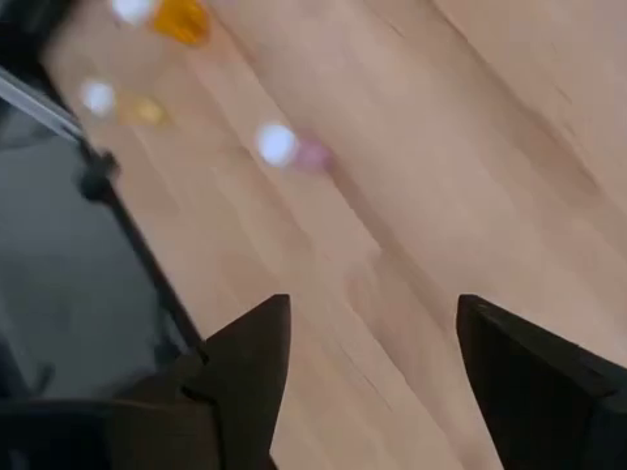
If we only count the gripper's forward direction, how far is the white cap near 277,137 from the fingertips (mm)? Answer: 195 mm.
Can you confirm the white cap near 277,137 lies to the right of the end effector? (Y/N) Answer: N.
